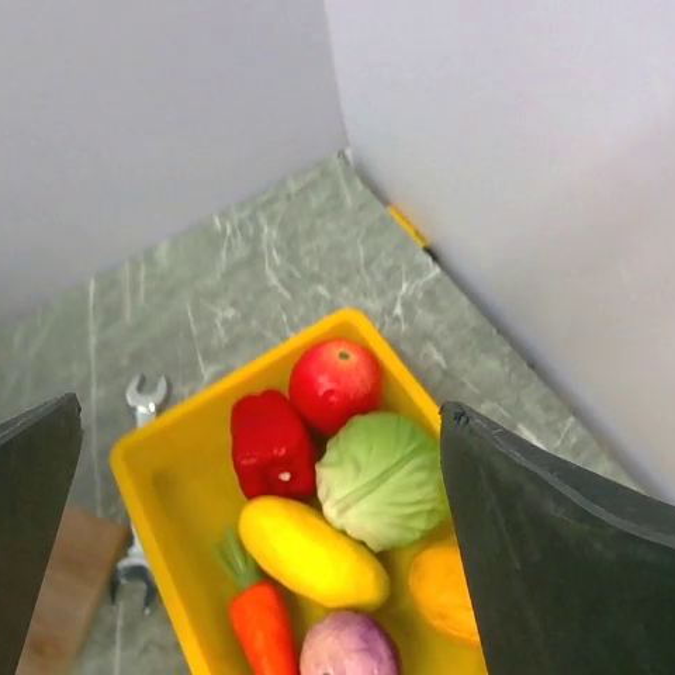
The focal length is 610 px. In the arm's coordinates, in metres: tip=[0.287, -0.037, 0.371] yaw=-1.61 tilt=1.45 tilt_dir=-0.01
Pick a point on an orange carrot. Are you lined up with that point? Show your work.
Orange carrot: pixel (260, 622)
Spot straight below the gripper: (389, 626)
Gap right in the picture ≈ -0.087 m
Gap up in the picture ≈ 0.001 m
Picture right, in the arm's axes = (cos(yaw), sin(yaw)) = (cos(-1.61), sin(-1.61)) = (-0.039, -0.999)
Picture up, in the arm's axes = (-sin(yaw), cos(yaw)) = (0.999, -0.039)
Move = gap right × picture right + gap up × picture up = -0.087 × (-0.039, -0.999) + 0.001 × (0.999, -0.039) = (0.004, 0.087) m
New position = tip + move = (0.287, -0.037) + (0.004, 0.087) = (0.291, 0.050) m
Distance to move = √(0.004² + 0.087²) = 0.087 m
Lined up (within 0.02 m)? 0.087 ≥ 0.02, so no
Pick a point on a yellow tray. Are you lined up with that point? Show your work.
Yellow tray: pixel (169, 460)
Spot straight below the gripper: (389, 626)
Gap right in the picture ≈ -0.174 m
Gap up in the picture ≈ 0.134 m
Picture right, in the arm's axes = (cos(yaw), sin(yaw)) = (cos(-1.61), sin(-1.61)) = (-0.039, -0.999)
Picture up, in the arm's axes = (-sin(yaw), cos(yaw)) = (0.999, -0.039)
Move = gap right × picture right + gap up × picture up = -0.174 × (-0.039, -0.999) + 0.134 × (0.999, -0.039) = (0.141, 0.169) m
New position = tip + move = (0.287, -0.037) + (0.141, 0.169) = (0.428, 0.132) m
Distance to move = √(0.141² + 0.169²) = 0.220 m
Lined up (within 0.02 m)? 0.220 ≥ 0.02, so no
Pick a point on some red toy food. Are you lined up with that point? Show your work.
Red toy food: pixel (335, 383)
Spot straight below the gripper: (389, 626)
Gap right in the picture ≈ -0.020 m
Gap up in the picture ≈ 0.166 m
Picture right, in the arm's axes = (cos(yaw), sin(yaw)) = (cos(-1.61), sin(-1.61)) = (-0.039, -0.999)
Picture up, in the arm's axes = (-sin(yaw), cos(yaw)) = (0.999, -0.039)
Move = gap right × picture right + gap up × picture up = -0.020 × (-0.039, -0.999) + 0.166 × (0.999, -0.039) = (0.167, 0.014) m
New position = tip + move = (0.287, -0.037) + (0.167, 0.014) = (0.454, -0.023) m
Distance to move = √(0.167² + 0.014²) = 0.168 m
Lined up (within 0.02 m)? 0.168 ≥ 0.02, so no
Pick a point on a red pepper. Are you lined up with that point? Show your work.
Red pepper: pixel (273, 450)
Spot straight below the gripper: (389, 626)
Gap right in the picture ≈ -0.072 m
Gap up in the picture ≈ 0.119 m
Picture right, in the arm's axes = (cos(yaw), sin(yaw)) = (cos(-1.61), sin(-1.61)) = (-0.039, -0.999)
Picture up, in the arm's axes = (-sin(yaw), cos(yaw)) = (0.999, -0.039)
Move = gap right × picture right + gap up × picture up = -0.072 × (-0.039, -0.999) + 0.119 × (0.999, -0.039) = (0.122, 0.067) m
New position = tip + move = (0.287, -0.037) + (0.122, 0.067) = (0.409, 0.030) m
Distance to move = √(0.122² + 0.067²) = 0.139 m
Lined up (within 0.02 m)? 0.139 ≥ 0.02, so no
